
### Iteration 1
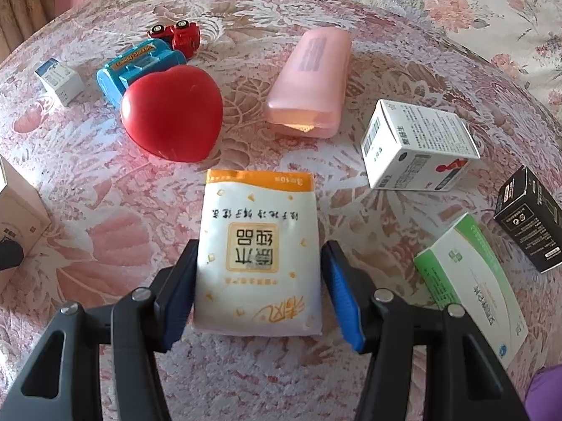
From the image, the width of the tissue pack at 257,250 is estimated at 2 inches.

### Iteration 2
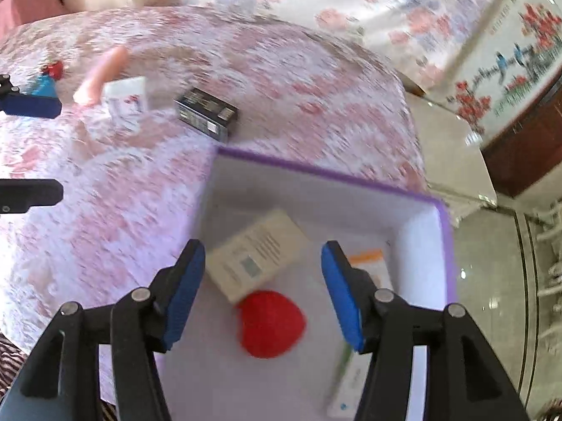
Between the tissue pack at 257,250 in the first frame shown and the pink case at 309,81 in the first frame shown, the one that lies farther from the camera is the pink case.
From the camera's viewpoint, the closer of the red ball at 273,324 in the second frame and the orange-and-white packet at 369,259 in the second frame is the red ball.
